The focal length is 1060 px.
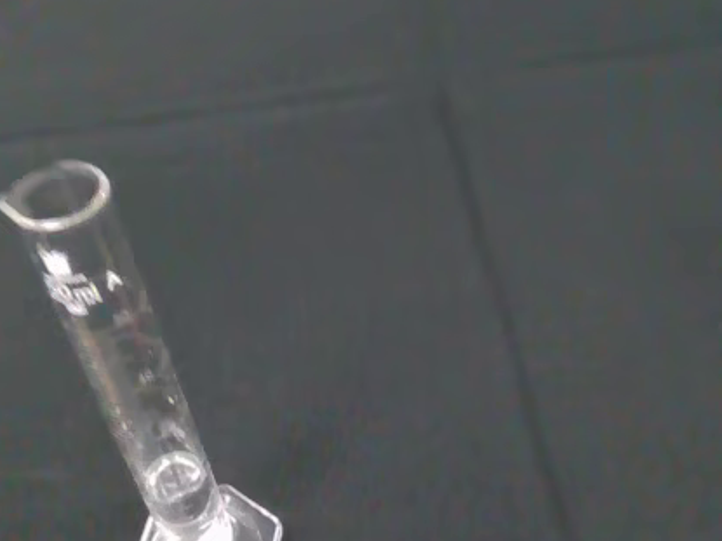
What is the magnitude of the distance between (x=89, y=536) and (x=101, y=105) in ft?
1.020

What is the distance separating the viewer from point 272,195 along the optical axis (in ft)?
1.932

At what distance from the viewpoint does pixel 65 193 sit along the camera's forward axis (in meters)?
0.302

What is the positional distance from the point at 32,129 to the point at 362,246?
9.36 inches

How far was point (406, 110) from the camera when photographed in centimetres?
63.2

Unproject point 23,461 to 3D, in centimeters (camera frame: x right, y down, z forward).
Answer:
(-14.9, 8.5, 47.7)

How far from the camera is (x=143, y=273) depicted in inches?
21.85

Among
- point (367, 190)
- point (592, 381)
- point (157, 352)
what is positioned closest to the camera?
point (157, 352)

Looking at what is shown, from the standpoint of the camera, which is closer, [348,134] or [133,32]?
[348,134]

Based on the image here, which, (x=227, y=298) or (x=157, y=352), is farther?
(x=227, y=298)

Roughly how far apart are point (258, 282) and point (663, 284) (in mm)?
201

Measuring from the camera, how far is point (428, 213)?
56.5 cm

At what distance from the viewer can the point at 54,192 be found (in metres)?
0.302

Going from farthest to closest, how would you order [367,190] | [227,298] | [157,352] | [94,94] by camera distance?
[94,94] → [367,190] → [227,298] → [157,352]

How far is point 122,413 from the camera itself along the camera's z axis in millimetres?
346

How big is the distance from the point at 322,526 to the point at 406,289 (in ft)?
0.448

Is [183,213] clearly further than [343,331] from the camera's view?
Yes

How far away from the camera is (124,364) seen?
0.328 meters

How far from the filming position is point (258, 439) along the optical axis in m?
0.471

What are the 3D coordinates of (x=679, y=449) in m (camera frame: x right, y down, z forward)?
(0.133, 0.075, 0.444)

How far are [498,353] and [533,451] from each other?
0.184ft

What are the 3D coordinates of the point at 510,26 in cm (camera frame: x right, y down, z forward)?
(9.7, -15.8, 68.4)

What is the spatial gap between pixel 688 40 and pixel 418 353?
0.971 feet
